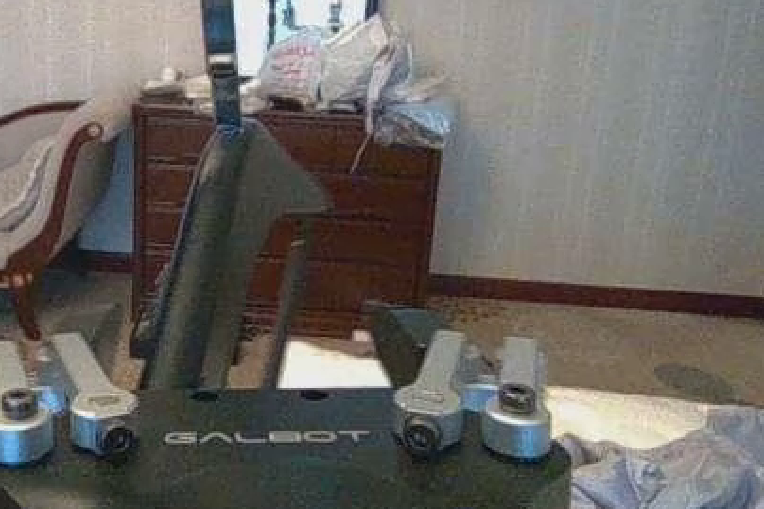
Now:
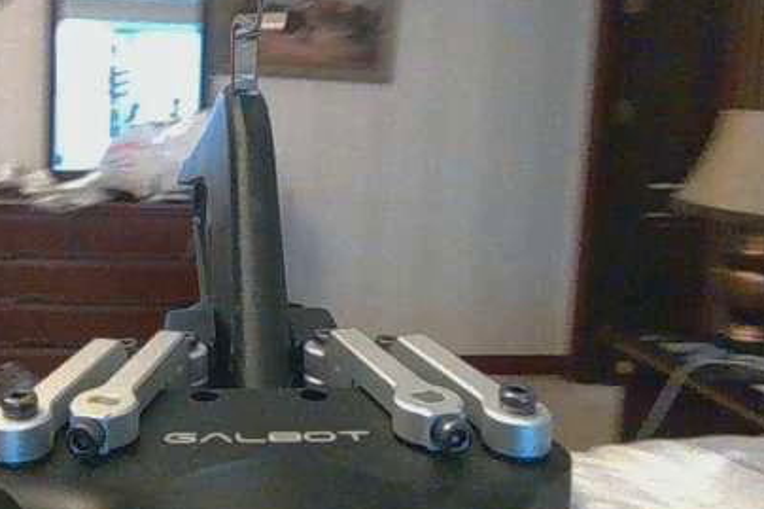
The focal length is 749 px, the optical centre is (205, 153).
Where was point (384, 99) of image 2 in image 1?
[578, 6]
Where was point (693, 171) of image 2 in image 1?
out of view
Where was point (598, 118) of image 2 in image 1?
out of view
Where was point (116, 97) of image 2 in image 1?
[275, 1]
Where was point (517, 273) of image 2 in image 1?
[719, 205]
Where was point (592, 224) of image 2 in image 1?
out of view
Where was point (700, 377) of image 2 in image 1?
out of view
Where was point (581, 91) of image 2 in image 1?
out of view
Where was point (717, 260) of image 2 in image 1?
out of view
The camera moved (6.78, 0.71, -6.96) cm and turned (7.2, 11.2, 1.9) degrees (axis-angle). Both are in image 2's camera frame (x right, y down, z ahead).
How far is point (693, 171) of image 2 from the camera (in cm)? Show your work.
In image 1: out of view, so can't triangulate
Depth by eye ≈ 309.8 cm
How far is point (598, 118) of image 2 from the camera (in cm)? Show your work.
In image 1: out of view, so can't triangulate
Depth by eye ≈ 342.3 cm
